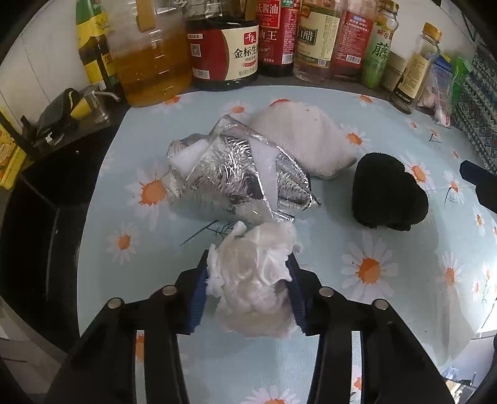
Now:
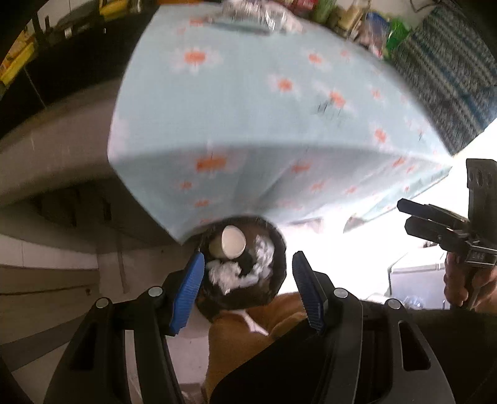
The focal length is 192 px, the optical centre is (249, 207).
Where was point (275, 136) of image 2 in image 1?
out of view
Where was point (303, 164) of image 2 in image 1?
out of view
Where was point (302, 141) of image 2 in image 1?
out of view
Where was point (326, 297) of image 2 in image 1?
on the gripper
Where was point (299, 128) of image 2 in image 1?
out of view
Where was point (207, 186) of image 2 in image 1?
out of view
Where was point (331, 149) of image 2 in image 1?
out of view
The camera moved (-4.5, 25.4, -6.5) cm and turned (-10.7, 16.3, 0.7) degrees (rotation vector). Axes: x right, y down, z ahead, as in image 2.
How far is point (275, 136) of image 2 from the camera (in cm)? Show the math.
Same point in image 1: out of view, so can't triangulate
Depth ≈ 14.6 cm
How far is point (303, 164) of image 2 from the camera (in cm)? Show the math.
Same point in image 1: out of view, so can't triangulate
Depth ≈ 19.8 cm
